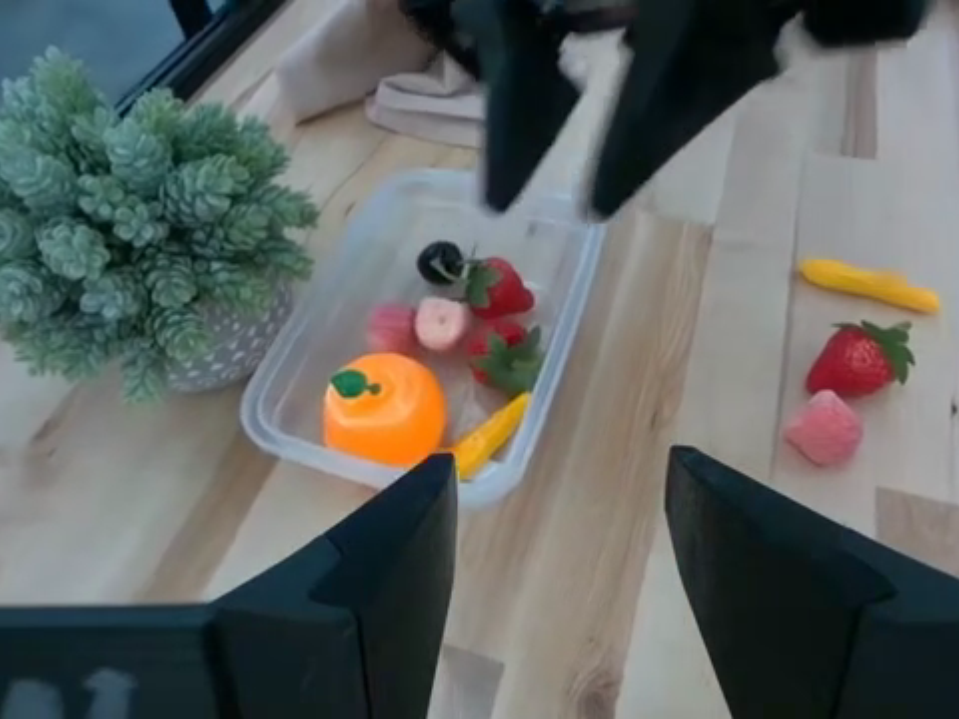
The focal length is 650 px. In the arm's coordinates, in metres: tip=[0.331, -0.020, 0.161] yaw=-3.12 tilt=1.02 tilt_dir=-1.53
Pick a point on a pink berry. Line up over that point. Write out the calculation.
Pink berry: pixel (822, 430)
Going straight down, the gripper lands at: (541, 697)
Offset right in the picture ≈ 0.121 m
Offset up in the picture ≈ 0.095 m
Picture right, in the arm's axes = (cos(yaw), sin(yaw)) = (cos(-3.12), sin(-3.12)) = (-1.000, -0.022)
Picture up, in the arm's axes = (-sin(yaw), cos(yaw)) = (0.022, -1.000)
Move = offset right × picture right + offset up × picture up = 0.121 × (-1.000, -0.022) + 0.095 × (0.022, -1.000) = (-0.119, -0.098) m
Goal = tip + move = (0.331, -0.020) + (-0.119, -0.098) = (0.212, -0.118) m
Length of the move = √((-0.119)² + (-0.098)²) = 0.154 m
Lined up to begin with (within 0.02 m)? 0.154 ≥ 0.02, so no
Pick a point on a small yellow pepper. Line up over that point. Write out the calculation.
Small yellow pepper: pixel (880, 286)
Going straight down, the gripper lands at: (541, 697)
Offset right in the picture ≈ 0.180 m
Offset up in the picture ≈ 0.184 m
Picture right, in the arm's axes = (cos(yaw), sin(yaw)) = (cos(-3.12), sin(-3.12)) = (-1.000, -0.022)
Picture up, in the arm's axes = (-sin(yaw), cos(yaw)) = (0.022, -1.000)
Move = offset right × picture right + offset up × picture up = 0.180 × (-1.000, -0.022) + 0.184 × (0.022, -1.000) = (-0.176, -0.188) m
Goal = tip + move = (0.331, -0.020) + (-0.176, -0.188) = (0.155, -0.208) m
Length of the move = √((-0.176)² + (-0.188)²) = 0.258 m
Lined up to begin with (within 0.02 m)? 0.258 ≥ 0.02, so no
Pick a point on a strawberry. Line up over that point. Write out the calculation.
Strawberry: pixel (866, 358)
Going straight down, the gripper lands at: (541, 697)
Offset right in the picture ≈ 0.148 m
Offset up in the picture ≈ 0.128 m
Picture right, in the arm's axes = (cos(yaw), sin(yaw)) = (cos(-3.12), sin(-3.12)) = (-1.000, -0.022)
Picture up, in the arm's axes = (-sin(yaw), cos(yaw)) = (0.022, -1.000)
Move = offset right × picture right + offset up × picture up = 0.148 × (-1.000, -0.022) + 0.128 × (0.022, -1.000) = (-0.145, -0.131) m
Goal = tip + move = (0.331, -0.020) + (-0.145, -0.131) = (0.186, -0.151) m
Length of the move = √((-0.145)² + (-0.131)²) = 0.195 m
Lined up to begin with (within 0.02 m)? 0.195 ≥ 0.02, so no
